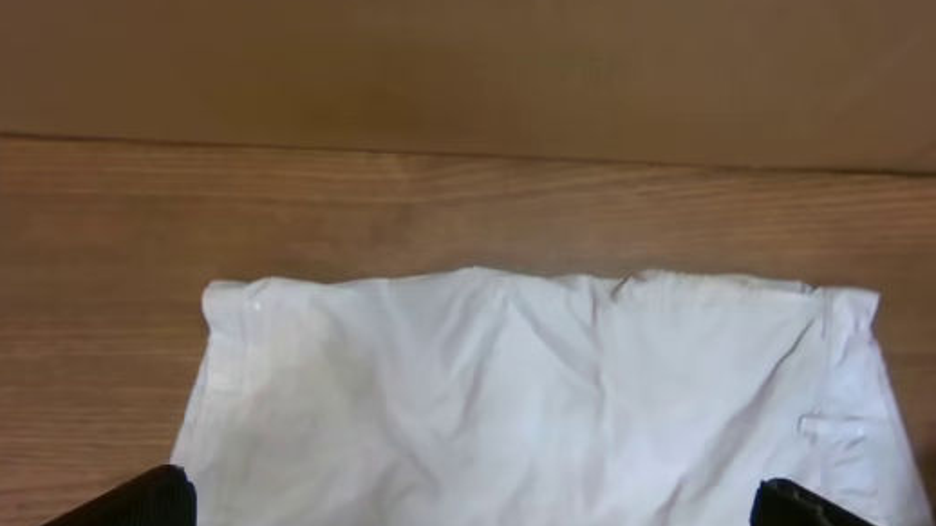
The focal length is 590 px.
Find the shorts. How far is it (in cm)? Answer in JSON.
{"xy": [526, 438], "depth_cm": 42.7}
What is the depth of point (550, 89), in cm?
39.1
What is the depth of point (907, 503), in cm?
43.4
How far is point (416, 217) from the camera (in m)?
0.469
